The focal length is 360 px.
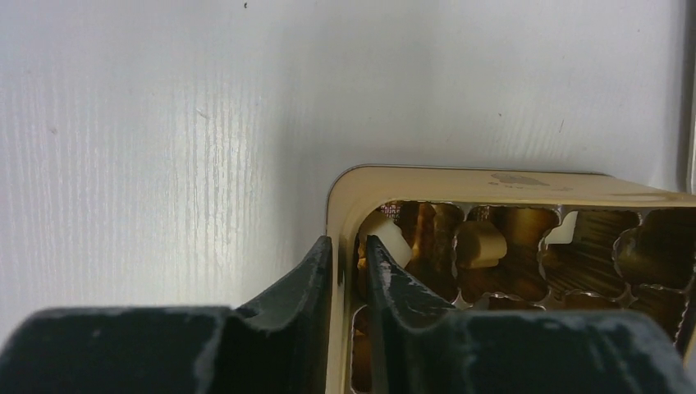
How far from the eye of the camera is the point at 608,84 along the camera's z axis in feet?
0.63

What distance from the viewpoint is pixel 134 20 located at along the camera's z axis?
14.4cm

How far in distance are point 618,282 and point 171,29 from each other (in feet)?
0.81

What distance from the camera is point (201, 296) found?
180mm

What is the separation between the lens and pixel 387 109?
17.3 centimetres

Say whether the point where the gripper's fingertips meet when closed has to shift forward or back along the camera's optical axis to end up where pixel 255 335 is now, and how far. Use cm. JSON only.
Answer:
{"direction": "back", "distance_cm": 10.9}

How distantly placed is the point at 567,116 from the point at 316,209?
0.14m

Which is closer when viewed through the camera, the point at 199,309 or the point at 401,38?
the point at 199,309

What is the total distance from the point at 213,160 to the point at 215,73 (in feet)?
0.13

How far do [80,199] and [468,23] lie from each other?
197mm

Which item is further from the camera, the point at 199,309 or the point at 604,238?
the point at 604,238

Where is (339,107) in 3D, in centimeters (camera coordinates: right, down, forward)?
(-0.7, -4.3, 16.8)

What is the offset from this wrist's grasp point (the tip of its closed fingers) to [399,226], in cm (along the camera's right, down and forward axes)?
(2.4, -0.5, 2.4)

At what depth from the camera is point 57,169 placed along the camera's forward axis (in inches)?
6.01

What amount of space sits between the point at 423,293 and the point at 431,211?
97 mm

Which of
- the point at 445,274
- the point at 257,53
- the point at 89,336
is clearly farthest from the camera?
the point at 445,274

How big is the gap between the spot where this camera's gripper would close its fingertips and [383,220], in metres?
0.02

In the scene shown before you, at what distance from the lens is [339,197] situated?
165 mm

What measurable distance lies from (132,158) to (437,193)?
13.4 cm

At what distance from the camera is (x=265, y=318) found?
0.07 metres

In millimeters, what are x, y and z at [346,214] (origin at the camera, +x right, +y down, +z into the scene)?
(-3, 6, 136)

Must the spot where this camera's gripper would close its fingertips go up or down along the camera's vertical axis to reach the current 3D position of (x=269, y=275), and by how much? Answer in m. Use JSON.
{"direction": "down", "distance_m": 0.021}

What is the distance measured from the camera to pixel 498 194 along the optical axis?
0.14 meters

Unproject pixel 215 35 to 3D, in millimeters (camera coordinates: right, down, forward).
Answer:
(-59, -69, 151)

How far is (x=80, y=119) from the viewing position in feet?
0.49

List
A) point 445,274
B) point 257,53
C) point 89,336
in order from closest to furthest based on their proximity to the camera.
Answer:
point 89,336 < point 257,53 < point 445,274

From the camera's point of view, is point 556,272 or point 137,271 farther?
point 556,272
